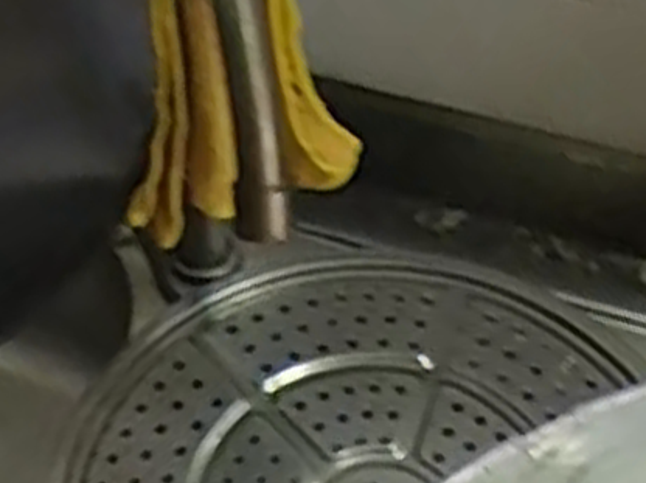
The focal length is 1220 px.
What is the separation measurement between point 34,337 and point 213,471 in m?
0.22

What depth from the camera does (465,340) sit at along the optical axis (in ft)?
2.17

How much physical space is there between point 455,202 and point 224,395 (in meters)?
0.19

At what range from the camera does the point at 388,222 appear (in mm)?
746

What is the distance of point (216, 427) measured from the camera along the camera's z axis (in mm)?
624

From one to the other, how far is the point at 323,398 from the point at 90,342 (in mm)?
222

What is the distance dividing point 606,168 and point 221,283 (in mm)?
229

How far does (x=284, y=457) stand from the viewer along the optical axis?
61.6 centimetres

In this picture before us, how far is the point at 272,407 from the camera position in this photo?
633 millimetres

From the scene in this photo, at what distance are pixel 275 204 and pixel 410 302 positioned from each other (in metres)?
0.26

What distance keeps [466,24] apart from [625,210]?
0.648 feet

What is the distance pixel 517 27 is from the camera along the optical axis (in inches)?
33.55

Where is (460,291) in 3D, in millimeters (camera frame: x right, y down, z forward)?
(77, 28, 690)

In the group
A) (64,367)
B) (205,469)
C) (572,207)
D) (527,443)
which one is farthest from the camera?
(64,367)

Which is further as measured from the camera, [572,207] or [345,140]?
[572,207]

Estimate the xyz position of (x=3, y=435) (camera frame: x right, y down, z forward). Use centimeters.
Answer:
(-21.2, 12.9, 79.8)

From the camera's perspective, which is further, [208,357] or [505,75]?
[505,75]

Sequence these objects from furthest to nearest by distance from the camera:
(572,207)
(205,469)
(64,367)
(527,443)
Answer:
(64,367)
(572,207)
(205,469)
(527,443)

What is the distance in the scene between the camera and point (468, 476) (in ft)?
1.45

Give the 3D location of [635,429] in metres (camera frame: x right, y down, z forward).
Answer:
(0.117, 0.070, 0.462)

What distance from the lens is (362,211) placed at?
2.451 feet

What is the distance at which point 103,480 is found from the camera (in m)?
0.60

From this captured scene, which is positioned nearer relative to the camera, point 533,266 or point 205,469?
point 205,469
